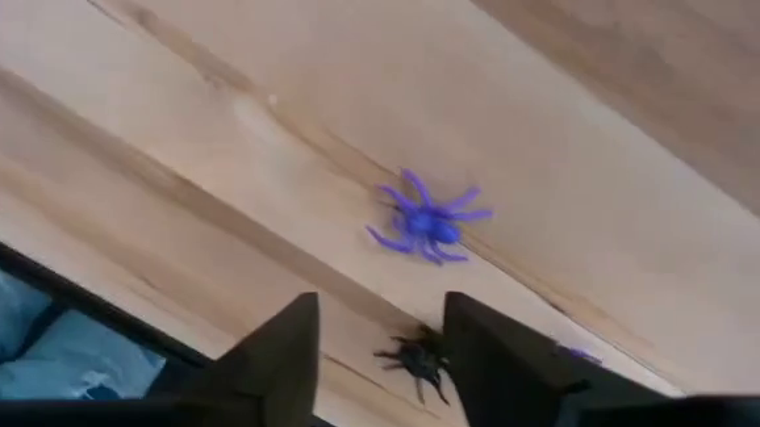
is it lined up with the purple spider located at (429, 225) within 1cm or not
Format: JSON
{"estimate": false}
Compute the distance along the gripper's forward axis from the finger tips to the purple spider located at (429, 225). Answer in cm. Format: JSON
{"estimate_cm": 2.1}
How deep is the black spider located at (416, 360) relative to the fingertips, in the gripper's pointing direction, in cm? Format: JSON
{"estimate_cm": 4.1}
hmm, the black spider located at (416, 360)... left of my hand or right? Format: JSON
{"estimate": "right"}
